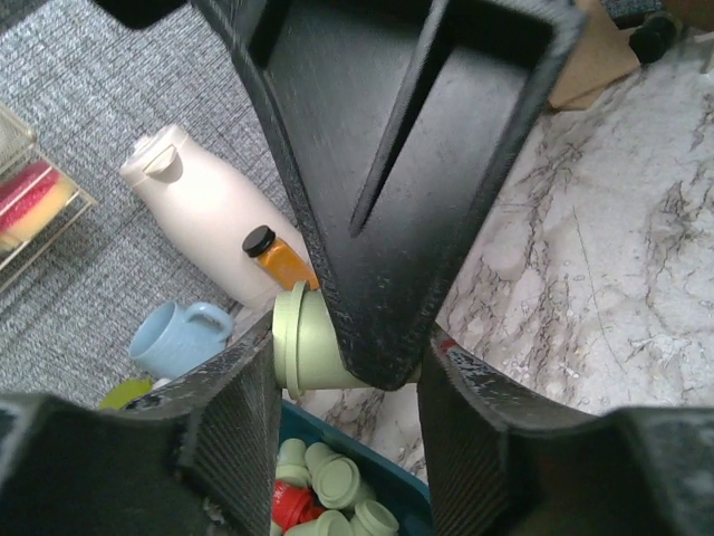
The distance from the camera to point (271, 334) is 12.1 cm.
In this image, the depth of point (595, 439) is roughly 3.8 cm.
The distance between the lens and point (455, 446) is 7.9 cm.
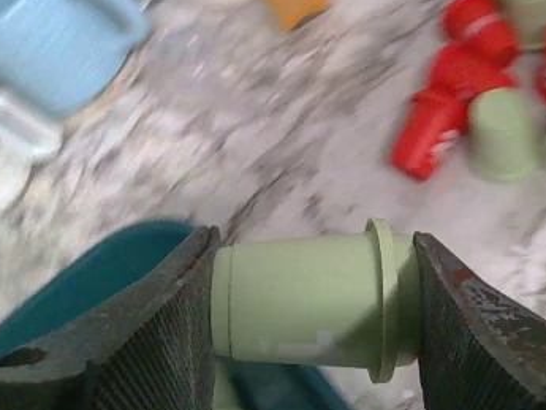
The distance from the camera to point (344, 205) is 34.1 cm.
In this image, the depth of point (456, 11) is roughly 33.8 cm.
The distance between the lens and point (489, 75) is 31.4 cm.
